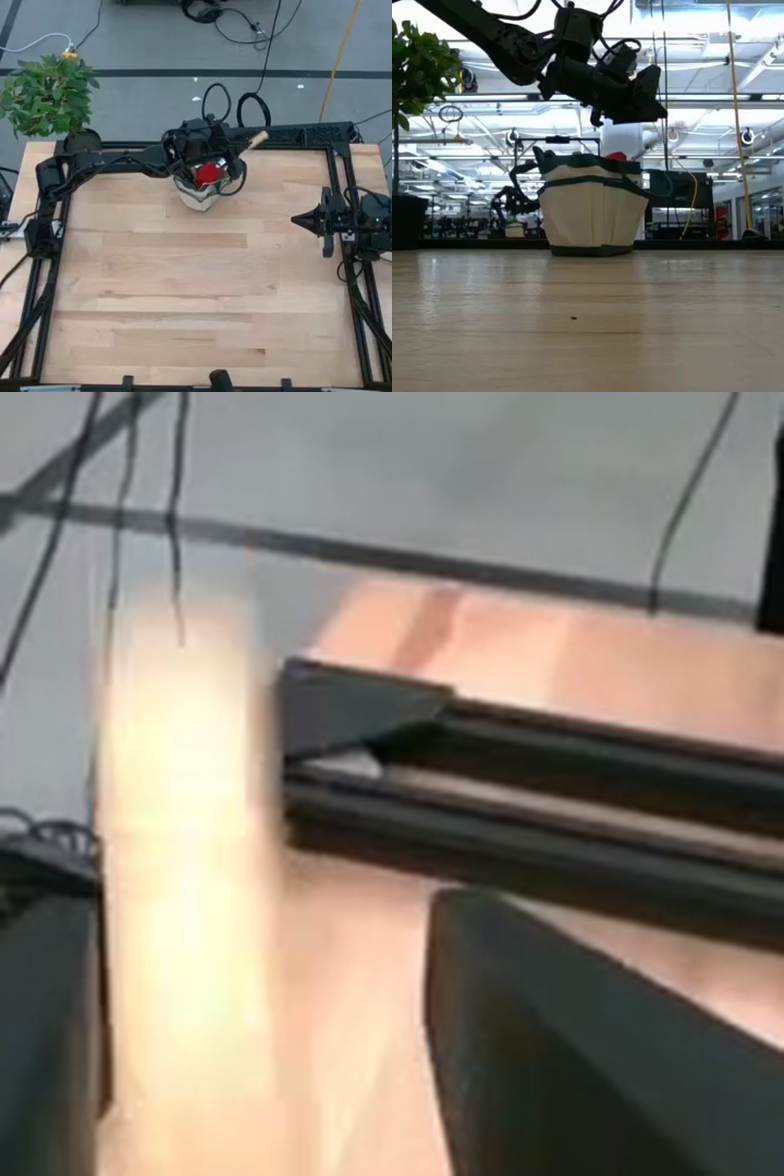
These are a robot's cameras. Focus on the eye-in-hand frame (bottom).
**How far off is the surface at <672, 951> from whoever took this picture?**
Approximately 47 cm.

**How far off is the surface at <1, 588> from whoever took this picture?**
Approximately 238 cm.

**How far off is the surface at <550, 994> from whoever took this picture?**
Approximately 9 cm.

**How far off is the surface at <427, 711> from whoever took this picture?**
Approximately 52 cm.

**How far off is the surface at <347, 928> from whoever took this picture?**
Approximately 46 cm.

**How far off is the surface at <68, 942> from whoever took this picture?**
Approximately 10 cm.

